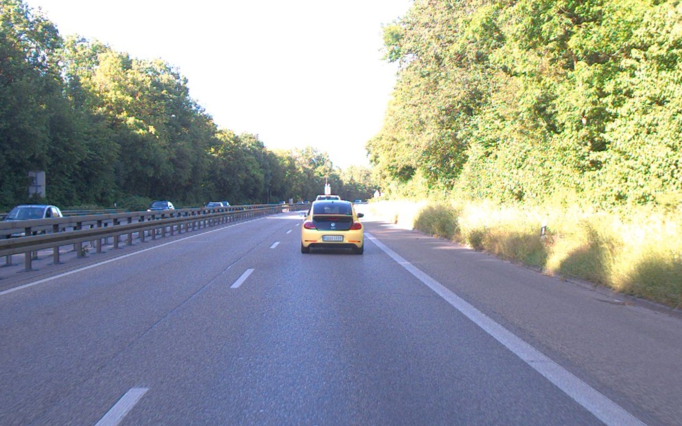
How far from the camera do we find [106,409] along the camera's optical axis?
6.27 metres

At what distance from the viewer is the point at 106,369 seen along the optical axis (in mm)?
7635

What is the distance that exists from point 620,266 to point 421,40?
38957 mm

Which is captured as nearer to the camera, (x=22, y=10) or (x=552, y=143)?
(x=552, y=143)

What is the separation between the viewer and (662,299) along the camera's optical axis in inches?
518

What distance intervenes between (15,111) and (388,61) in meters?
27.7

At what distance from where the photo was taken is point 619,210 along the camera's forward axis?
23775 mm

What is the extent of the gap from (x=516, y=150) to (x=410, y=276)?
20406 mm

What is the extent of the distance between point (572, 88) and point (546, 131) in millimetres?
4070

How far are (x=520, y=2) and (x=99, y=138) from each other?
60023mm

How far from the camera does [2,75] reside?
65570mm

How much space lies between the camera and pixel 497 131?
41674mm

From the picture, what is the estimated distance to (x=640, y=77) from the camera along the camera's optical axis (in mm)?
22568

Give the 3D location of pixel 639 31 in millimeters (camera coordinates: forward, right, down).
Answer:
(20244, 7122, -4132)

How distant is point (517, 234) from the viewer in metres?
24.1

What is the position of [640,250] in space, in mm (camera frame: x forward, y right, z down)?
(14662, 5143, 623)

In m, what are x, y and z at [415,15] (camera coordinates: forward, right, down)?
(54.73, 4.81, -12.19)

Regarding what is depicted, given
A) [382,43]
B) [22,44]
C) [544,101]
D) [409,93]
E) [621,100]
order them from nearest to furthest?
[621,100] < [544,101] < [409,93] < [382,43] < [22,44]

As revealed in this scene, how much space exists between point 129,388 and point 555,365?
3.93 meters

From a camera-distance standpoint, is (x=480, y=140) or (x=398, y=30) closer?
(x=480, y=140)

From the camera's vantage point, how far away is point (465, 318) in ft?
36.9

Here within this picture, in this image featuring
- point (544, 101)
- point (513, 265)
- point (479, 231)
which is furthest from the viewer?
point (544, 101)

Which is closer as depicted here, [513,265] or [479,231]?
[513,265]
